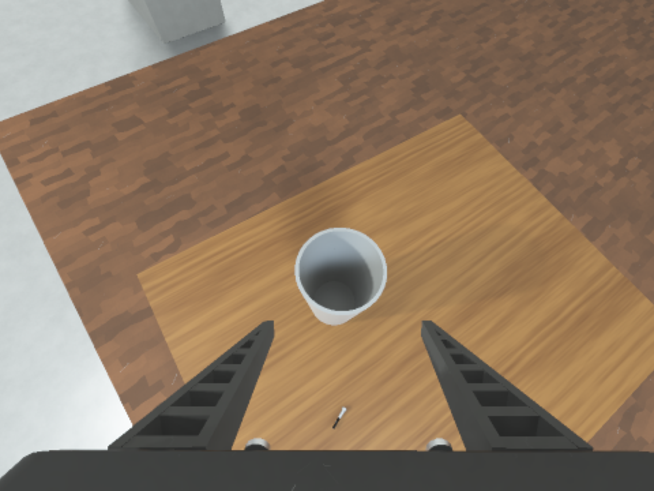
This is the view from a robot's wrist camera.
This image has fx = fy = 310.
Given the cup seen at 339,274 and point 297,101, return the one closer to the camera. Answer: cup seen at 339,274
Determine whether point 289,10 is positioned at a distance of less than 1100 mm from the camera. Answer yes or no. Answer: No
From this vantage point, how far off is point 180,329 in mm? Number only. Answer: 333
What distance separates point 247,18 from the camera in mm? Number only. Answer: 1696
